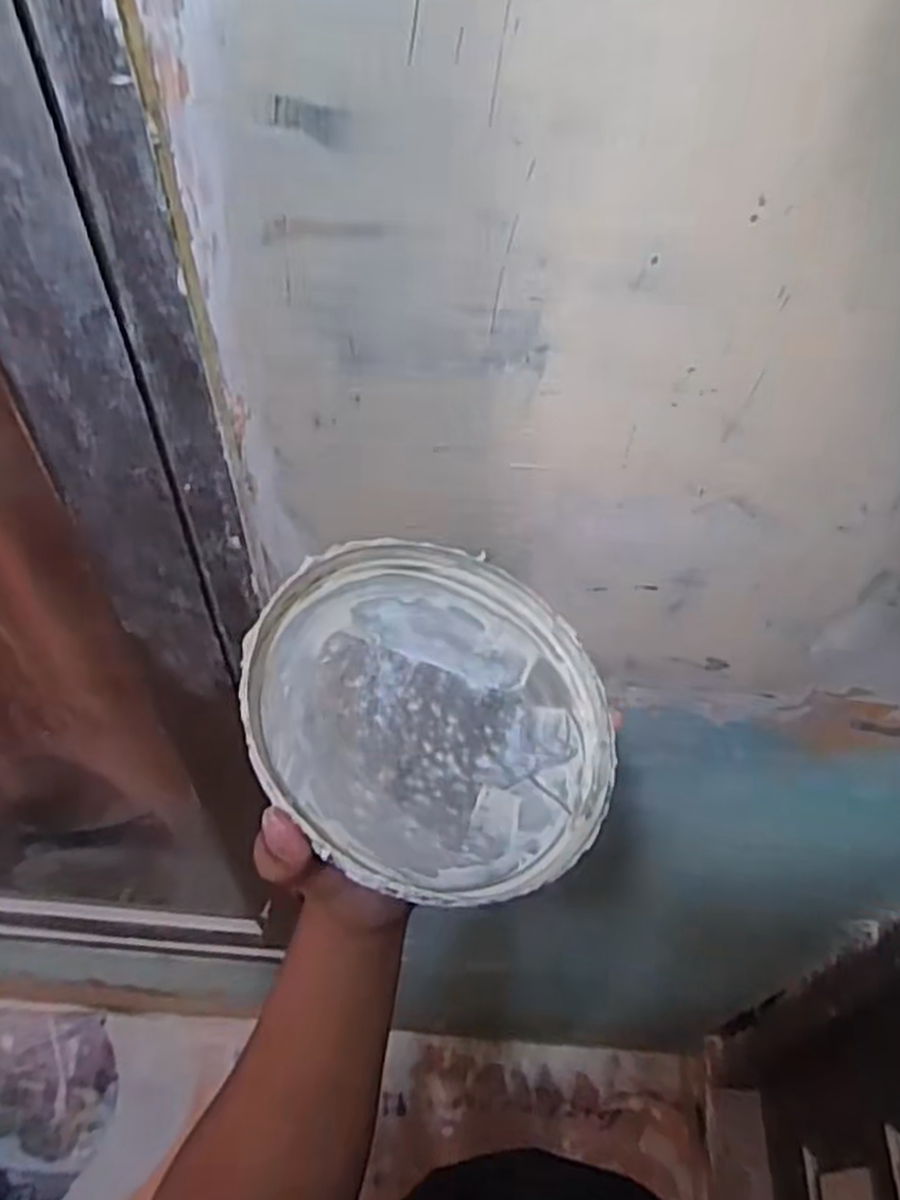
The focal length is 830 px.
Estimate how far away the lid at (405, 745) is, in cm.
33.5
